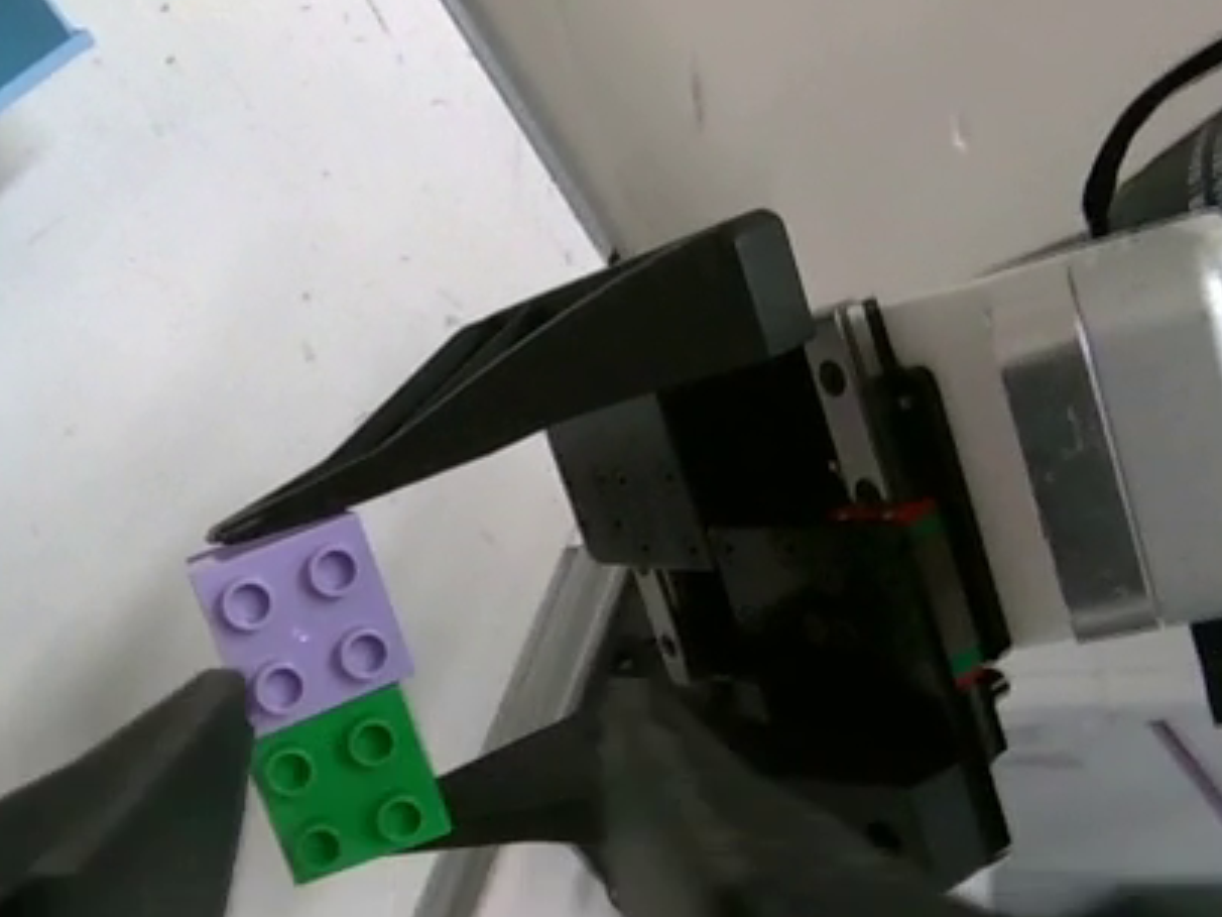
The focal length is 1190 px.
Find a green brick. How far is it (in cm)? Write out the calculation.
Pixel: (349, 785)
Edge pixels: (270, 819), (424, 757)
Size in the image = sqrt((424 - 270)^2 + (819 - 757)^2) = 166 px
Actual size ≈ 3.1 cm
Distance = focal length * actual size / size in the image = 1190 * 3.1 / 166 = 22.2 cm
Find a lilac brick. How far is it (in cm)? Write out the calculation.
Pixel: (294, 603)
Edge pixels: (272, 540), (334, 708)
Size in the image = sqrt((334 - 272)^2 + (708 - 540)^2) = 179 px
Actual size ≈ 3.3 cm
Distance = focal length * actual size / size in the image = 1190 * 3.3 / 179 = 21.9 cm
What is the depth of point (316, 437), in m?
0.498
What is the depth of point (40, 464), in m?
0.398
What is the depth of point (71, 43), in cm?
34.0
